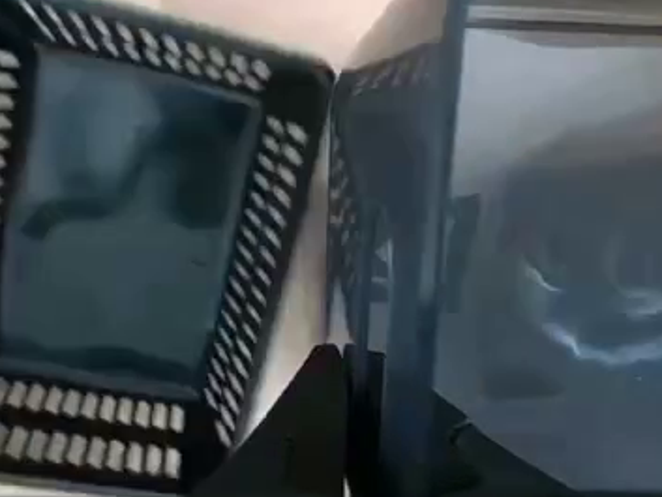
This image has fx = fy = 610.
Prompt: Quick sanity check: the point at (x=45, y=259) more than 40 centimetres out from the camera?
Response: No

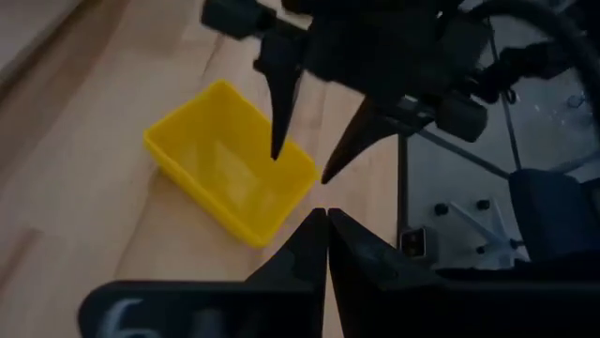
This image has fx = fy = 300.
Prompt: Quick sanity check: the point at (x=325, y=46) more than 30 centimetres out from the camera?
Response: No

